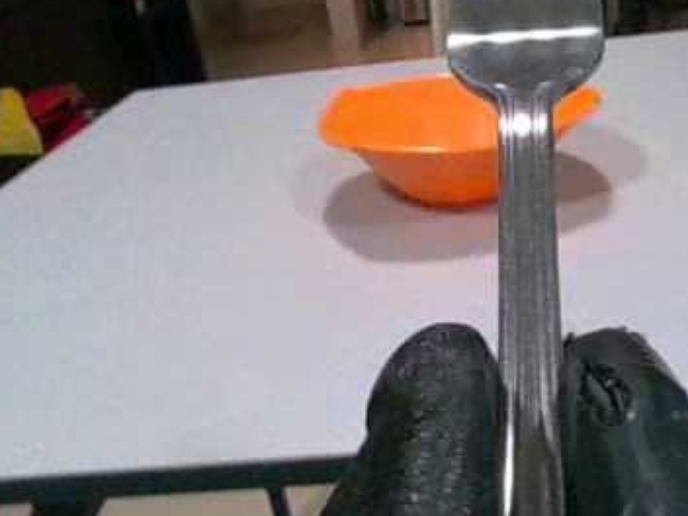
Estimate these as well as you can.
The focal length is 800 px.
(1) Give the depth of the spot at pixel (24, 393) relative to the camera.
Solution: About 37.9 cm from the camera.
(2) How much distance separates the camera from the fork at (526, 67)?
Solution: Estimated at 12.2 cm.
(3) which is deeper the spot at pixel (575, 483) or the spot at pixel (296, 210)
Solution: The spot at pixel (296, 210) is more distant.
